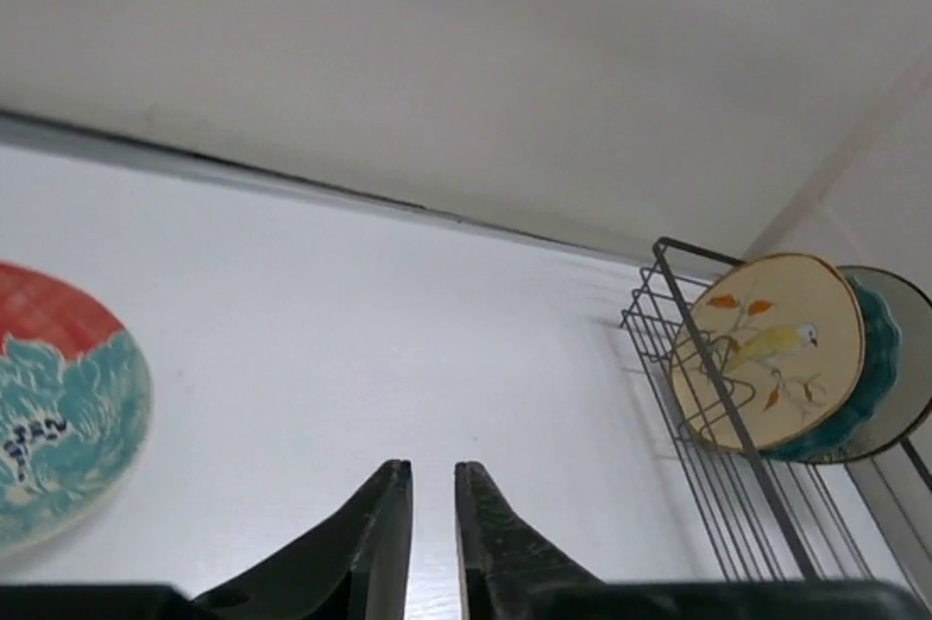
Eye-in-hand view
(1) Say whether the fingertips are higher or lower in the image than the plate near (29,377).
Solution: The fingertips are lower in the image.
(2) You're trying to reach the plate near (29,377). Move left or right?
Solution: The plate near (29,377)? left.
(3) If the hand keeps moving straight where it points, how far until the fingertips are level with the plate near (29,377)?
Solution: It's 7.5 in.
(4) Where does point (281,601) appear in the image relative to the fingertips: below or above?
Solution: Point (281,601) appears below the fingertips in the image.
